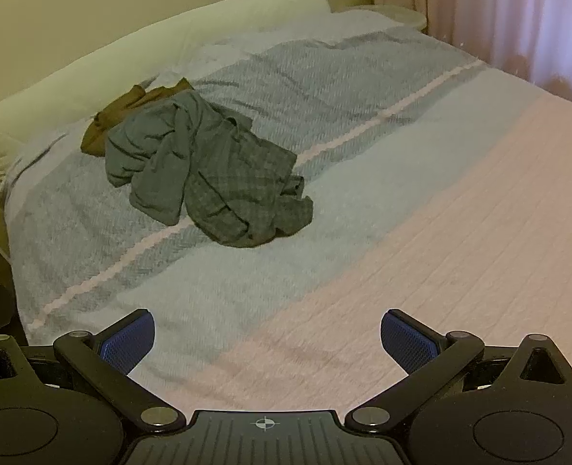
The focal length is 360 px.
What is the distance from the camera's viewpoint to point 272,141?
75.9 centimetres

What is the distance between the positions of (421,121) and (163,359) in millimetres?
791

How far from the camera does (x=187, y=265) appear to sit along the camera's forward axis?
60.0cm

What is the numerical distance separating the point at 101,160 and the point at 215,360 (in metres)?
0.488

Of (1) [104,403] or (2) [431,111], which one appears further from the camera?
(2) [431,111]

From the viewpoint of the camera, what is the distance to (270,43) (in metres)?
0.926

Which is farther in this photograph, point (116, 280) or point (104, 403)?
point (116, 280)

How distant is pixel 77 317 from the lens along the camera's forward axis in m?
0.545

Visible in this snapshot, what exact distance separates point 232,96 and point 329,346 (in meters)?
0.584

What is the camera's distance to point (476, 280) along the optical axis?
53.7 centimetres

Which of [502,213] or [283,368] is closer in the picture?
[283,368]

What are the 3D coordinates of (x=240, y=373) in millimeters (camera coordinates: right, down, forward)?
(-60, 195, 473)

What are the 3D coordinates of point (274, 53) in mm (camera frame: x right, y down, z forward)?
(-24, -471, 876)

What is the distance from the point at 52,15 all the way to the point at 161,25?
1.287 ft

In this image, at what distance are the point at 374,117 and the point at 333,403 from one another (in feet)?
2.182

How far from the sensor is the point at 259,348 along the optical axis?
0.497m

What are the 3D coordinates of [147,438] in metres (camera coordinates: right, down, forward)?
(-0.023, 0.035, 0.051)

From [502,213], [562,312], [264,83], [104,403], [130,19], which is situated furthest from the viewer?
[130,19]

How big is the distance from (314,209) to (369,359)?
30.5cm

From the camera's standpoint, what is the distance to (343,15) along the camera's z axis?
1250mm

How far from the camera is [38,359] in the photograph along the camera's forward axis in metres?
0.073

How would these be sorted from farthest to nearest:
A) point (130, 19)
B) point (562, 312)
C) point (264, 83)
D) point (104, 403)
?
1. point (130, 19)
2. point (264, 83)
3. point (562, 312)
4. point (104, 403)

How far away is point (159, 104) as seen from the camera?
0.673 meters
